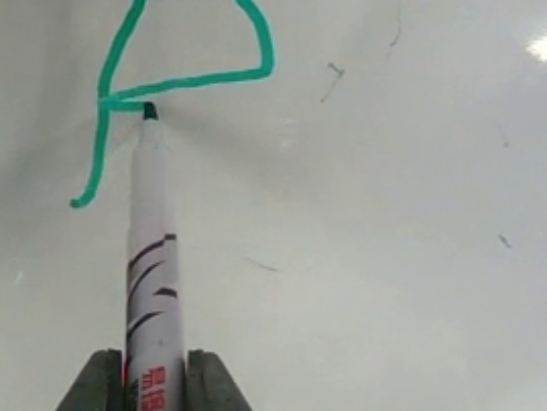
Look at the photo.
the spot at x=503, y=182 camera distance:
191 millimeters
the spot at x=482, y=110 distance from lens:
182 millimeters
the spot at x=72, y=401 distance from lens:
115 millimeters
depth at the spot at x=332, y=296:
209 millimeters
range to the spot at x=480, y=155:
188 millimeters
